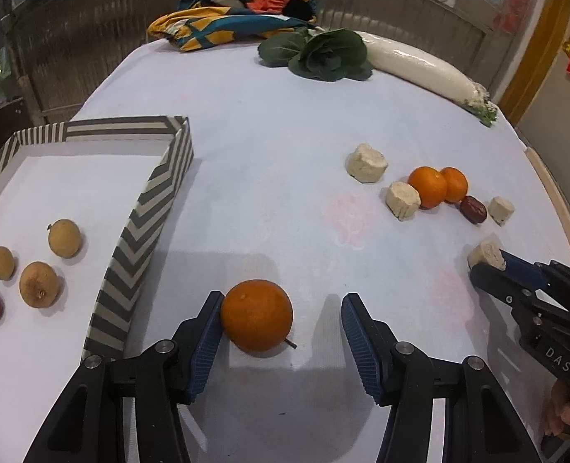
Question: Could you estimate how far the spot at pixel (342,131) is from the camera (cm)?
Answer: roughly 22 centimeters

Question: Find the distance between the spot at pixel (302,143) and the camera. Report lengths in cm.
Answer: roughly 20 centimeters

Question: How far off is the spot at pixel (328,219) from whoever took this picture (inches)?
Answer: roughly 6 inches

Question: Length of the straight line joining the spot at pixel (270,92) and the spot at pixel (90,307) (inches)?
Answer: roughly 10 inches

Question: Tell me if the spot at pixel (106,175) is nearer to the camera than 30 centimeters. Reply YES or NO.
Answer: YES

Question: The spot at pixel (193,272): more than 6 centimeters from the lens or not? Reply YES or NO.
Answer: YES

